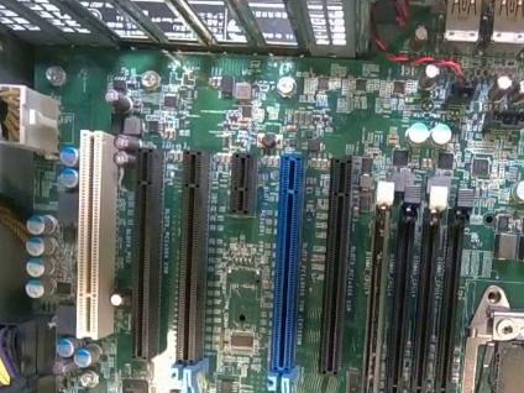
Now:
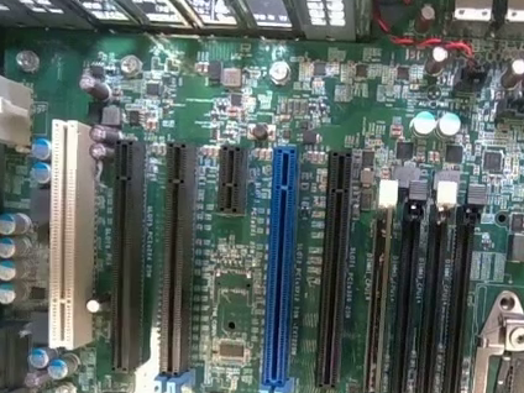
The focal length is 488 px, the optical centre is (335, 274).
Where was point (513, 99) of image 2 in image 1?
[499, 111]
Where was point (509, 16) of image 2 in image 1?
[495, 37]
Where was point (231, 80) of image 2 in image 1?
[242, 94]
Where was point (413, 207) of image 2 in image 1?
[408, 209]
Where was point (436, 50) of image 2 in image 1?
[429, 67]
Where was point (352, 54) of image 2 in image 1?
[353, 70]
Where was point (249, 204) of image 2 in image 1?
[258, 207]
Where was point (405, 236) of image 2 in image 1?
[401, 236]
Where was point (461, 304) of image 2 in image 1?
[452, 298]
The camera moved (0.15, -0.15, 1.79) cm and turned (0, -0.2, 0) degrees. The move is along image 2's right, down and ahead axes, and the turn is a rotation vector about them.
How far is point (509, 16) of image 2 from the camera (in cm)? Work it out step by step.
Same point in image 1: (495, 37)
Lens distortion: small
Corrected for the turn = (495, 37) rotated by (0, 0.2, 0) degrees = (497, 37)
Shift in y = 37 - 16 = 21 px
Pixels from centre = 37 - 274 = -237 px
Depth = (focal length * move down - pixels from centre * move ahead) / shift = (488 * (-0.15) - (-237) * 1.79) / 21 = (-73.2 - (-424.23)) / 21 = 351.03 / 21 = 16.7 cm
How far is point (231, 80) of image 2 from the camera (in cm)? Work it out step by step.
Same point in image 1: (242, 94)
Lens distortion: small
Corrected for the turn = (242, 94) rotated by (0, 0.2, 0) degrees = (244, 94)
Shift in y = 94 - 80 = 14 px
Pixels from centre = 94 - 274 = -180 px
Depth = (focal length * move down - pixels from centre * move ahead) / shift = (488 * (-0.15) - (-180) * 1.79) / 14 = (-73.2 - (-322.2)) / 14 = 249 / 14 = 17.8 cm
